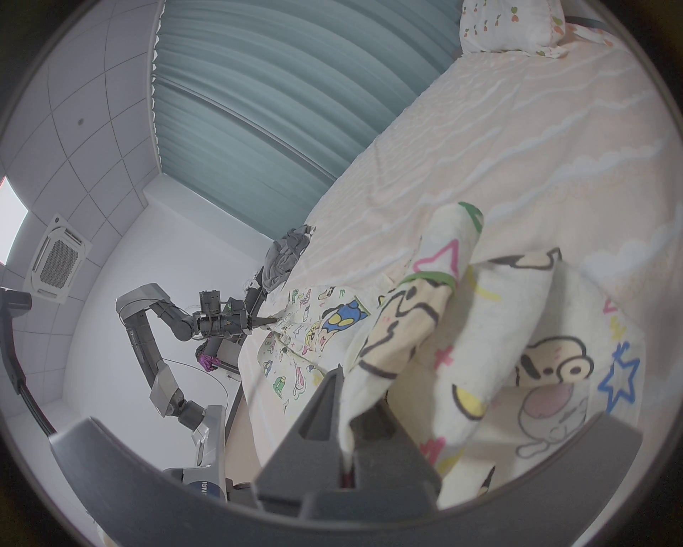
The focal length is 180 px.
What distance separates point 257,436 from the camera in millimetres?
288

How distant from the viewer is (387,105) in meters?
0.950

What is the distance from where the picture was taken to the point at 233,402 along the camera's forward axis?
7.046 feet

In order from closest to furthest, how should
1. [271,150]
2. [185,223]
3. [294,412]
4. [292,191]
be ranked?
[294,412], [271,150], [292,191], [185,223]

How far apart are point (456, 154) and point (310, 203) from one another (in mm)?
1884

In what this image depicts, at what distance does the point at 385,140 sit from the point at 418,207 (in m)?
0.656

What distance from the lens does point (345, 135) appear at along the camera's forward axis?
3.990 ft

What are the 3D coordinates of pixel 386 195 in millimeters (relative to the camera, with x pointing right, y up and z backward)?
(90, 153, -342)

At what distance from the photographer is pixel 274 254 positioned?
2.921 ft

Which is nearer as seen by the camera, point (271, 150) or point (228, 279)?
point (271, 150)

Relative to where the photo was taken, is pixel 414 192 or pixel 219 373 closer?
pixel 414 192

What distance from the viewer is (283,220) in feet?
7.522

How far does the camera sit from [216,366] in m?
2.037

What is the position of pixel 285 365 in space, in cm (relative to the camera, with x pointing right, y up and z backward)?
(-10.5, -17.3, -31.9)

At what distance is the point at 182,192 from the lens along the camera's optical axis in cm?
213.3

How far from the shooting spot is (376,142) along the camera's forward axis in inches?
32.26

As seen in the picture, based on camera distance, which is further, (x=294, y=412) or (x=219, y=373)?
(x=219, y=373)

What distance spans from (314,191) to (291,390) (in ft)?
5.971

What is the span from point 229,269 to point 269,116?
2.080 meters

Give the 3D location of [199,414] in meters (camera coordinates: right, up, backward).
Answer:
(-0.436, -0.431, -0.387)

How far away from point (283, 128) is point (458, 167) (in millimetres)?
1647

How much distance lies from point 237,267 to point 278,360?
2601 millimetres

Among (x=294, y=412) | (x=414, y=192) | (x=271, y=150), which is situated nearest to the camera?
(x=294, y=412)
